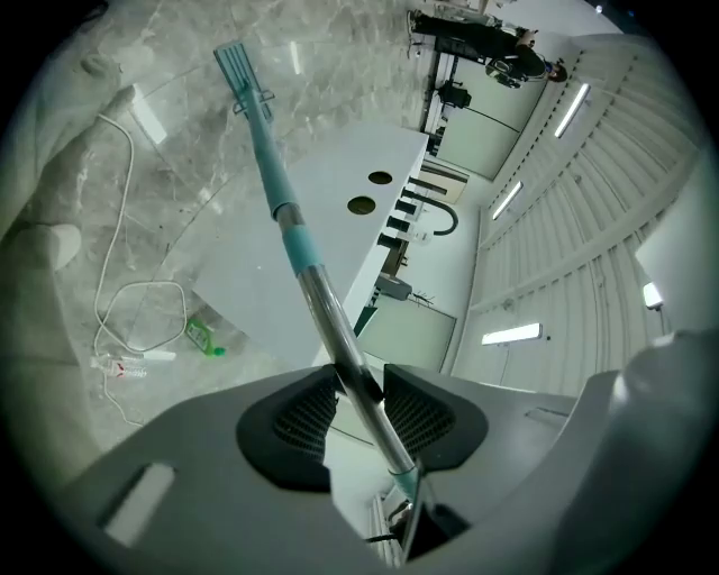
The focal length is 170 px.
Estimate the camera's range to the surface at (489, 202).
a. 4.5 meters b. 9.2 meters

a

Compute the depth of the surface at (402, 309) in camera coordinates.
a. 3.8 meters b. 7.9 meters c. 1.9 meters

a

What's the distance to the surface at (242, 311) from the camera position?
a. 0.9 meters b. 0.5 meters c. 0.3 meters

b

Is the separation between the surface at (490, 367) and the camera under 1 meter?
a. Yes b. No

b

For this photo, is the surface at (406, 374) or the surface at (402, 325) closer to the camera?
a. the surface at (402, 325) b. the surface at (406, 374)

b

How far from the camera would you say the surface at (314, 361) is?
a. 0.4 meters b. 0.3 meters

a

